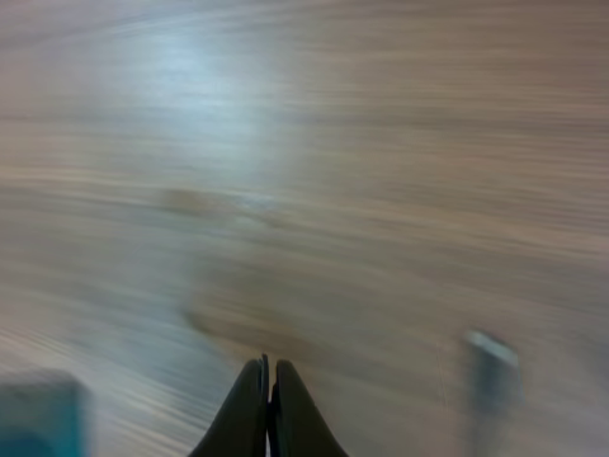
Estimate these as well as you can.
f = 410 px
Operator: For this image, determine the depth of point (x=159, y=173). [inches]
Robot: 9.9 in.
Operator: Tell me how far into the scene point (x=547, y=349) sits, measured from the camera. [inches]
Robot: 7.6 in.
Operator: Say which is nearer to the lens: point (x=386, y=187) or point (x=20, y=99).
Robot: Point (x=386, y=187).
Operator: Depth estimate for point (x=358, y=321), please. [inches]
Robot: 8.7 in.
